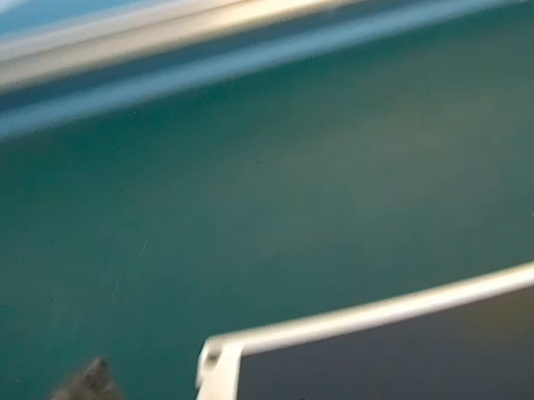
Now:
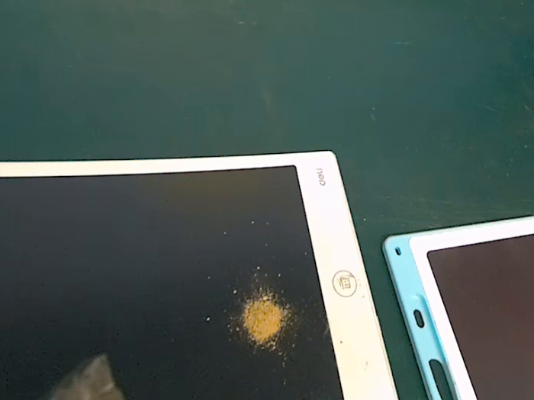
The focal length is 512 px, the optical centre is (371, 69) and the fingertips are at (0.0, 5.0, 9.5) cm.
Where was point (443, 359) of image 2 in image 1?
out of view
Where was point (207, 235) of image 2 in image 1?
out of view
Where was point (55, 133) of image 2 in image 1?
[380, 278]
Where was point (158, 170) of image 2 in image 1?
[475, 291]
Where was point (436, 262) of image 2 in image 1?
out of view
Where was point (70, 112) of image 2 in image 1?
[386, 255]
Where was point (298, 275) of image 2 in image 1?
out of view
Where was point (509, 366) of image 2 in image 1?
out of view
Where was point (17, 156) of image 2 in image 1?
[357, 305]
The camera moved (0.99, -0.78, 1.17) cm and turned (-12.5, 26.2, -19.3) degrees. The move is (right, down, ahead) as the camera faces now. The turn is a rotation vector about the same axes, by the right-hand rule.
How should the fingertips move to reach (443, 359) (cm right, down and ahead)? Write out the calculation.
Match in image 1: out of view, so can't triangulate
Estimated depth ≈ 26.0 cm
Right of the camera ≈ 3.7 cm
Down from the camera ≈ 13.7 cm
From the fingertips = (right, down, depth) − fingertips = (3.7, 13.7, 26.0) − (0.0, 5.0, 9.5) = (3.7, 8.7, 16.5) cm
Between the fingers? no
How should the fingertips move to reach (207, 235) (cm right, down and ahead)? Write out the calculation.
Match in image 1: out of view, so can't triangulate
Estimated depth ≈ 25.2 cm
Right of the camera ≈ -8.1 cm
Down from the camera ≈ 7.6 cm
From the fingertips = (right, down, depth) − fingertips = (-8.1, 7.6, 25.2) − (0.0, 5.0, 9.5) = (-8.1, 2.6, 15.7) cm
Between the fingers? no
